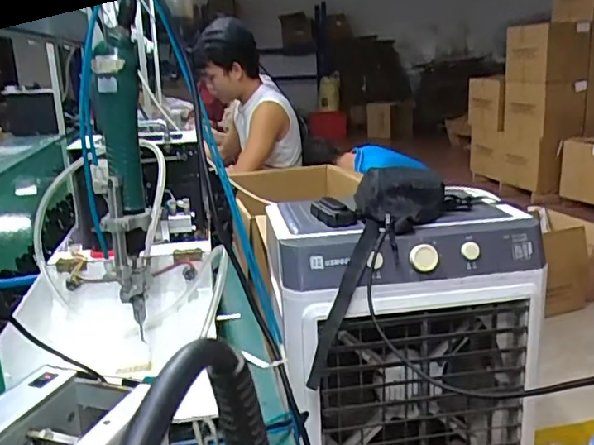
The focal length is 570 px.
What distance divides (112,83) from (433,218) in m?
0.540

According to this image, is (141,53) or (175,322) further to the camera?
(141,53)

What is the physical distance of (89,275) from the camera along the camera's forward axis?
0.720 meters

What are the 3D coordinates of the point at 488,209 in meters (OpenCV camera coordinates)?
(0.321, -0.021, 0.951)

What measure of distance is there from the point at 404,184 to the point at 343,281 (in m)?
0.202

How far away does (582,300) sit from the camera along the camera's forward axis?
7.863ft

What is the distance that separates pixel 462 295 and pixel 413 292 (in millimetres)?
77

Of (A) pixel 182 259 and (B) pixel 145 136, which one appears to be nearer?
(A) pixel 182 259

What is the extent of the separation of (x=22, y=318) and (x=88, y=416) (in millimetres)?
240

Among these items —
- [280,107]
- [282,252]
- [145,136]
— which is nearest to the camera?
[282,252]

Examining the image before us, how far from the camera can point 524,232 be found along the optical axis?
853 millimetres

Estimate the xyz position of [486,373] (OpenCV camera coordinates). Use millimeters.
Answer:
(296, 235, 886)

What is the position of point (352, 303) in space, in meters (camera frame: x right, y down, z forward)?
(0.080, 0.115, 0.813)

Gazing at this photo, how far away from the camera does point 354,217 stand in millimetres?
888

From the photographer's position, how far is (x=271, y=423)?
61.3 cm

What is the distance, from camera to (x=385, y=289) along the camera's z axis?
829 mm

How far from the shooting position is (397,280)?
830 mm

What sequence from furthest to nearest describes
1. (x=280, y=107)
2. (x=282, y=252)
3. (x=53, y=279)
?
1. (x=280, y=107)
2. (x=282, y=252)
3. (x=53, y=279)

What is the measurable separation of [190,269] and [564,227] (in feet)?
6.492

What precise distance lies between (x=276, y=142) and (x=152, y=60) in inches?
50.32

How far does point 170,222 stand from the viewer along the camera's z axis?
0.791 meters

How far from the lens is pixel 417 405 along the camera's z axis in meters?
0.926
